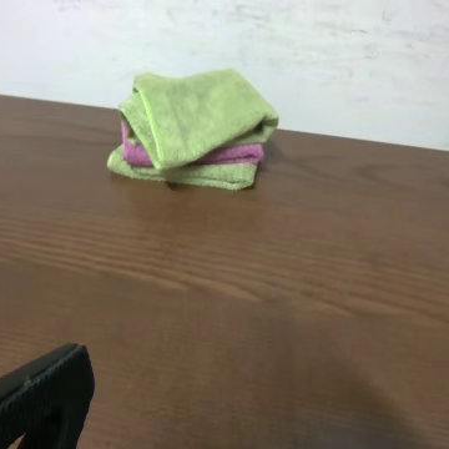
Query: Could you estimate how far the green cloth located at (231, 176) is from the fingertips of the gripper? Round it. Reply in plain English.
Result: Straight-line range from the fingertips to the green cloth located at (231, 176): 0.38 m.
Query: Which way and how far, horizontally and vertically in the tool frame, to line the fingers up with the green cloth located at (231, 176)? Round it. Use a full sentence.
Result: The sideways and vertical offset from the gripper's axis to the green cloth located at (231, 176) is 0.05 m to the left and 0.08 m down.
